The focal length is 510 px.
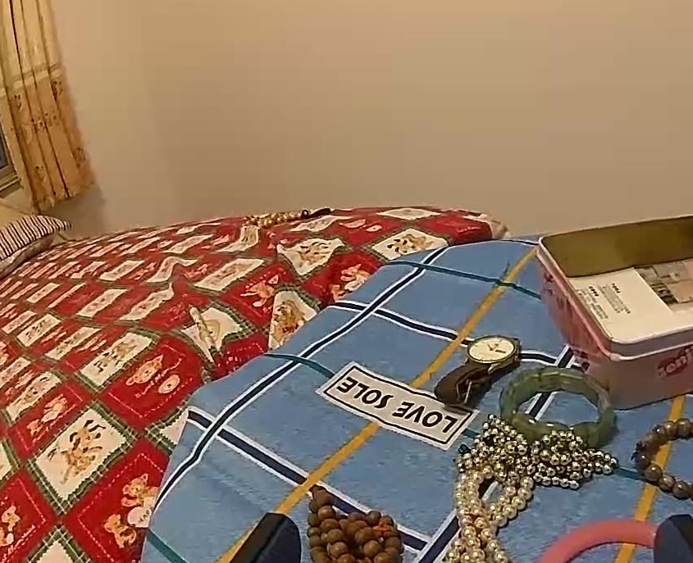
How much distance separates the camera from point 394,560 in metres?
0.20

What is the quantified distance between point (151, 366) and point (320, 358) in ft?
0.64

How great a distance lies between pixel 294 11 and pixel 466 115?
74.8cm

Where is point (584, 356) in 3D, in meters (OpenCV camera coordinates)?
(0.147, 0.045, 0.287)

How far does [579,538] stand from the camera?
0.18 meters

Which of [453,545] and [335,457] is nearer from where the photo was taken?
[453,545]

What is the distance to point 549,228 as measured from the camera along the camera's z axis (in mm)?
1477

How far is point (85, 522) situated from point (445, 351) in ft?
0.95

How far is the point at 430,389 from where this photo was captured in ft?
1.03

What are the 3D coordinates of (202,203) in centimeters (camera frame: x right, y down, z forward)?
(-69.1, -38.4, 233.2)

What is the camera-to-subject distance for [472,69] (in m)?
1.40

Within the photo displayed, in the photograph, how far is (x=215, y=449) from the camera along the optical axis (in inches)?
11.56

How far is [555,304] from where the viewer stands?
0.34m

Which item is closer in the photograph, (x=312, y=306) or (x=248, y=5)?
(x=312, y=306)

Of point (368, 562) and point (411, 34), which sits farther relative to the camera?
point (411, 34)

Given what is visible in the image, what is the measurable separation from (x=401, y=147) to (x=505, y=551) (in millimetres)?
1566

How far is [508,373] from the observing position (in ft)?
1.02

